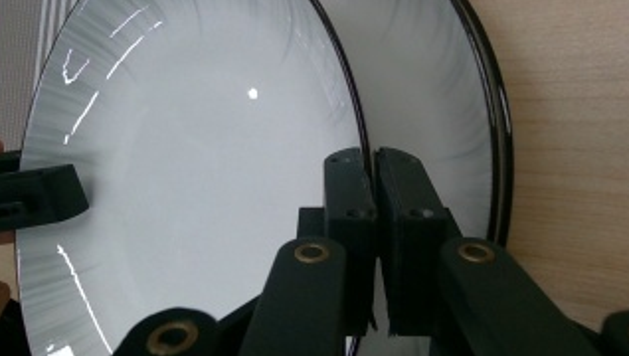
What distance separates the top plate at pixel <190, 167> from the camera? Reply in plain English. The scene depth at the top plate at pixel <190, 167> is 18 cm.
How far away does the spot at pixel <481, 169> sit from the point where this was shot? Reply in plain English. In camera coordinates, the spot at pixel <481, 169> has a depth of 11 cm.
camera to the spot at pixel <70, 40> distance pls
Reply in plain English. The distance between the lens and the spot at pixel <70, 40> is 19 cm.
